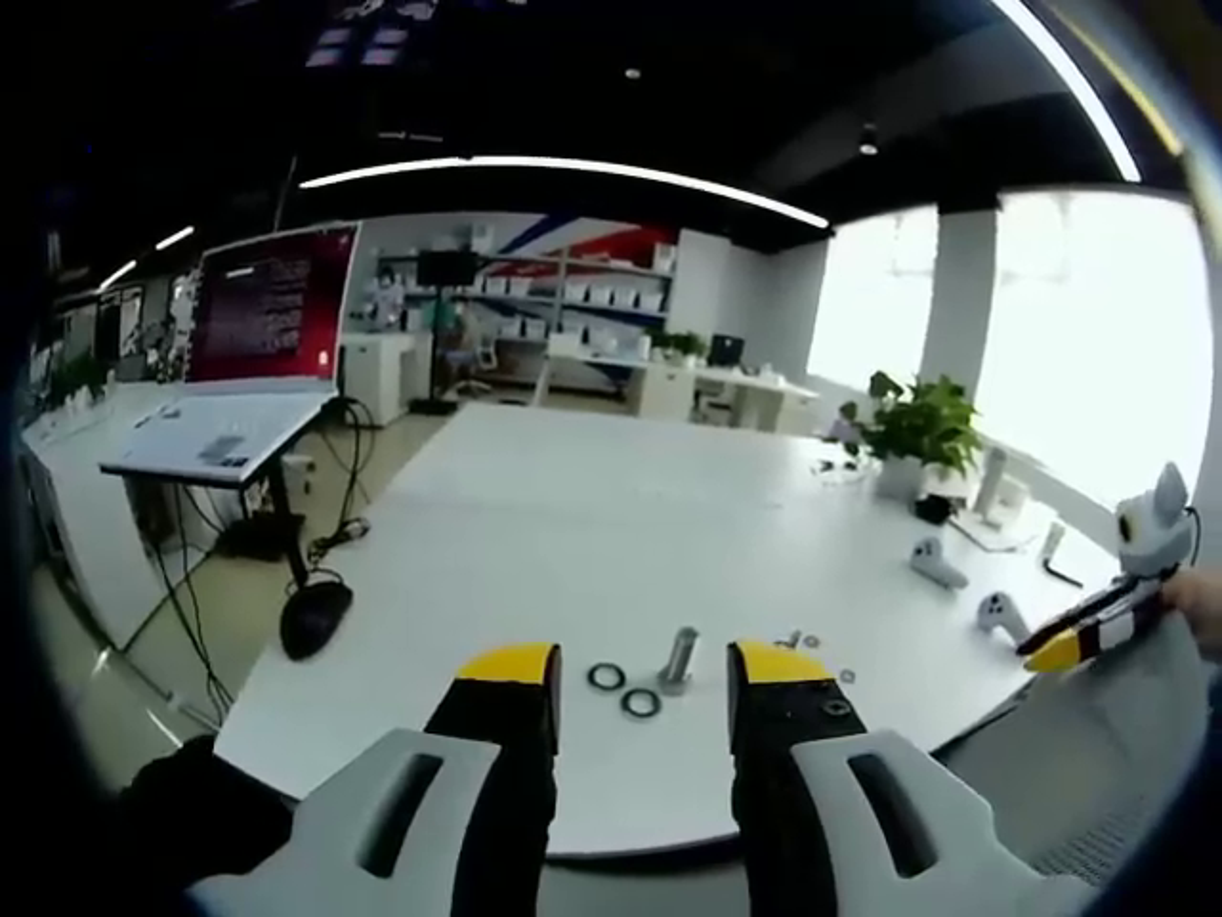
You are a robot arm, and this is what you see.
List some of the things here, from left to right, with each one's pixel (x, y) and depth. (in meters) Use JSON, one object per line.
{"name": "black computer mouse", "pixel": [312, 616], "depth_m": 0.291}
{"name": "black monitor", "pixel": [440, 268], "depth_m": 3.216}
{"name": "green potted plant", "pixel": [659, 339], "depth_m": 3.503}
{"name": "metal bolt", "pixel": [674, 675], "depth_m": 0.331}
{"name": "black monitor", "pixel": [724, 350], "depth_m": 3.743}
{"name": "green potted plant", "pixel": [919, 425], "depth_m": 0.832}
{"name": "white game controller", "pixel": [927, 558], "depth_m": 0.567}

